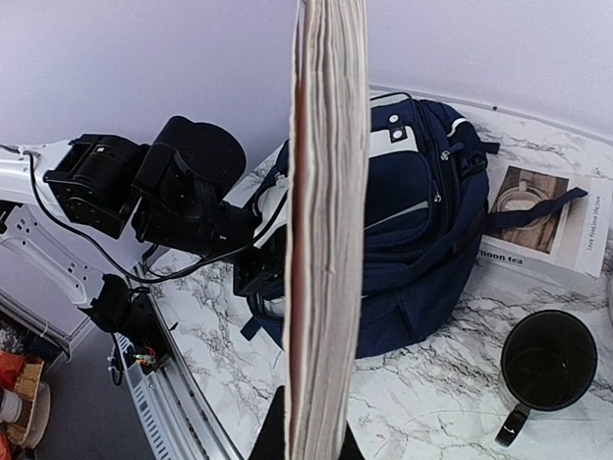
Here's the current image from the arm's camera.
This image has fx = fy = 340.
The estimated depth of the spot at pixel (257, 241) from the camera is 315 mm.
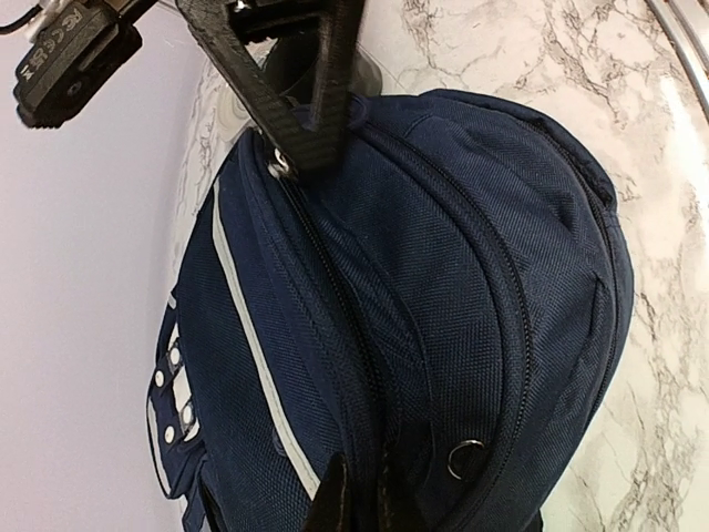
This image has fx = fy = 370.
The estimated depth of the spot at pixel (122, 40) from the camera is 97 mm.
